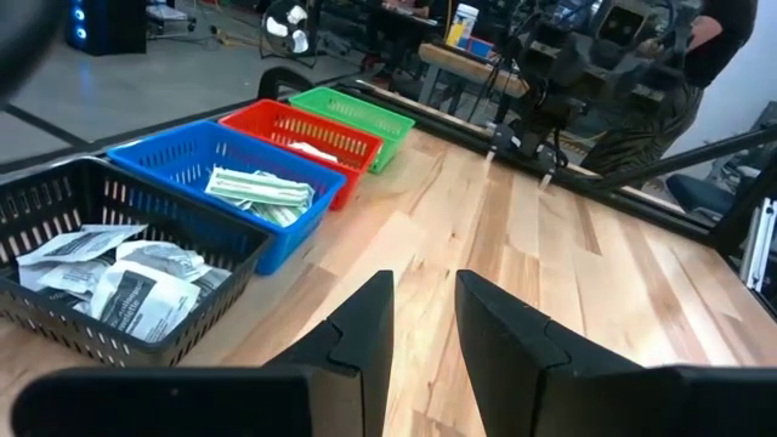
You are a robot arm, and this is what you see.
Find the gripper displacement, left-right and up-down in the camera view, that aligns it with the red basket at (271, 121).

Before approaching the red basket at (271, 121), the arm must first move 6.3 in to the left and 0.3 in up.

How far should the end effector advance along its axis to be level with the thin white packet at (143, 301)?

In the gripper's forward direction, the gap from the tips to the thin white packet at (143, 301) measures 4.0 in.

Along the approach vector, what's the offset from the TCP to the blue basket at (176, 155)?

The along-axis distance from the fingertips to the blue basket at (176, 155) works out to 9.9 in.

Calculate the gripper-frame translation, excluding approach, that aligns the gripper with the thin white packet at (143, 301).

To face the thin white packet at (143, 301) head-on, the hand should translate 6.1 in to the left and 2.6 in down.

